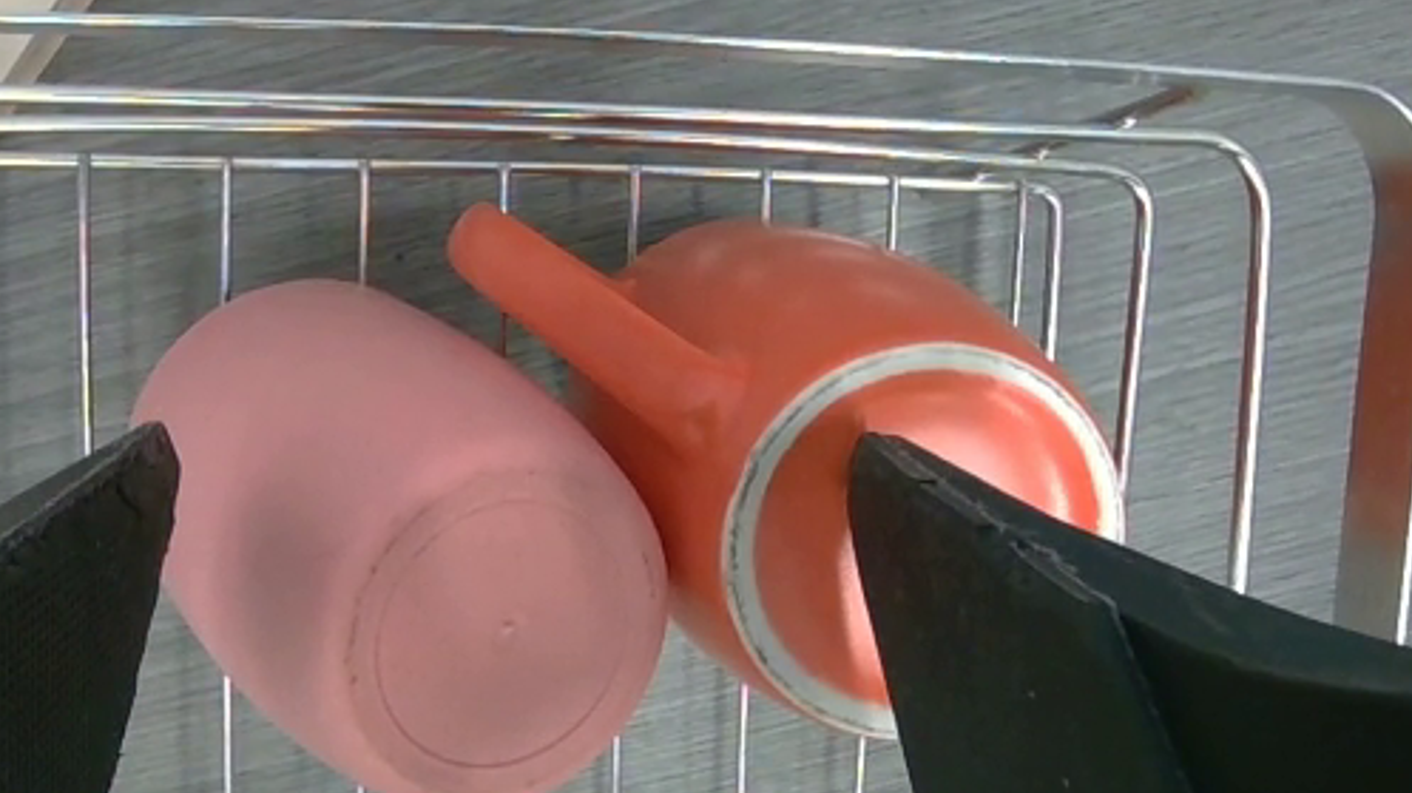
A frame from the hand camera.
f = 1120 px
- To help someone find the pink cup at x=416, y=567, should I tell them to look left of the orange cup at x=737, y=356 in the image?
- yes
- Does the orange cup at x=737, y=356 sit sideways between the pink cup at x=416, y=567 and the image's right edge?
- yes
